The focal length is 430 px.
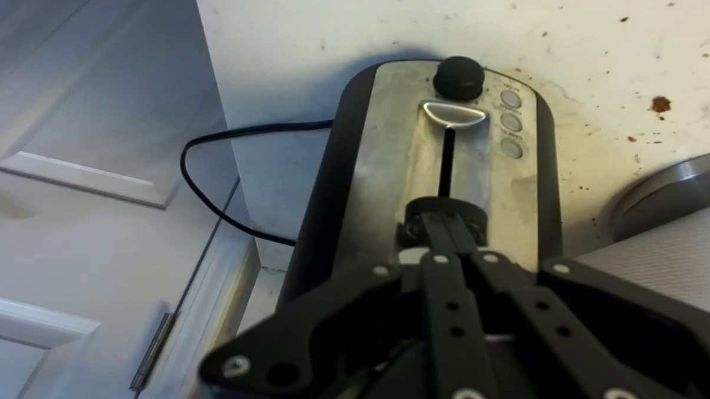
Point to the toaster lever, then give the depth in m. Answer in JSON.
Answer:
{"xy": [446, 205], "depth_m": 0.181}

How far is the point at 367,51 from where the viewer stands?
0.974 ft

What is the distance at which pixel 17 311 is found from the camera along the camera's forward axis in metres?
0.572

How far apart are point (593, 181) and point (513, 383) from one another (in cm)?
31.1

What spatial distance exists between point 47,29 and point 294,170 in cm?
80.2

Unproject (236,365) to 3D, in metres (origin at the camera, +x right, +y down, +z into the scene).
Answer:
(-0.023, 0.033, 0.086)

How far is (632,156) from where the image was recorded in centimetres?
31.6

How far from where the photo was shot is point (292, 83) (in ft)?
1.091

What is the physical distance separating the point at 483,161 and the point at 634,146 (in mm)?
160

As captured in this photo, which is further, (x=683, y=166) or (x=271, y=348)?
(x=683, y=166)

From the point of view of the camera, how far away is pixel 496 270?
4.76 inches

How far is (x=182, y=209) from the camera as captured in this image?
0.681 metres

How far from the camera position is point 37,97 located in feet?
2.576

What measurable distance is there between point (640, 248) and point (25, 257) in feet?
2.443

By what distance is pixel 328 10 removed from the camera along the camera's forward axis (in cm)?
28.0

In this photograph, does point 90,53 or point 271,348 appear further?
point 90,53

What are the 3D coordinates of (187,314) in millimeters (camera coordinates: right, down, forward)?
(-223, 153, 580)

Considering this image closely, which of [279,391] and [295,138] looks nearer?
[279,391]
